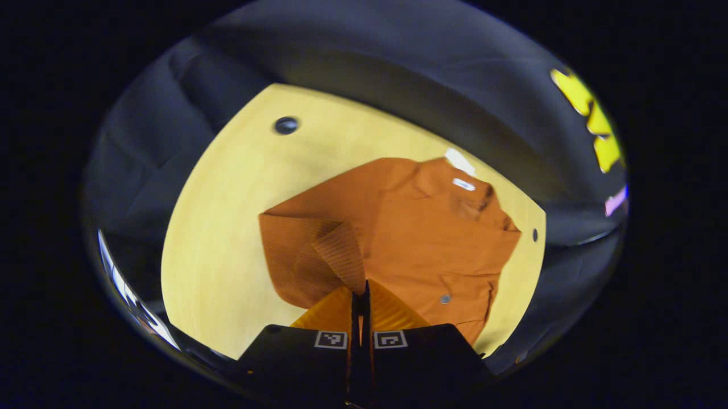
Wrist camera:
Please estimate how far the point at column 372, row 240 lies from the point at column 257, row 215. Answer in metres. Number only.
0.195
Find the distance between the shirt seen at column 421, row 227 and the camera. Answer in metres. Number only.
0.311
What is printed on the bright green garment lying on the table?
The garment is orange-brown, not bright green, and no print is visible on it.
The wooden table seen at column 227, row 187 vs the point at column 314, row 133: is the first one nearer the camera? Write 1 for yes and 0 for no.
1
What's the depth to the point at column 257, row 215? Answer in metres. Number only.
0.263
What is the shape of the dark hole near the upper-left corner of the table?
Round
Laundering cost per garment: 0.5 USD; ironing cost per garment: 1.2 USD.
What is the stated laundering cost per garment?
0.5 USD
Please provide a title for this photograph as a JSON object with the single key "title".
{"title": "Gripper Handling a Garment on a Table"}
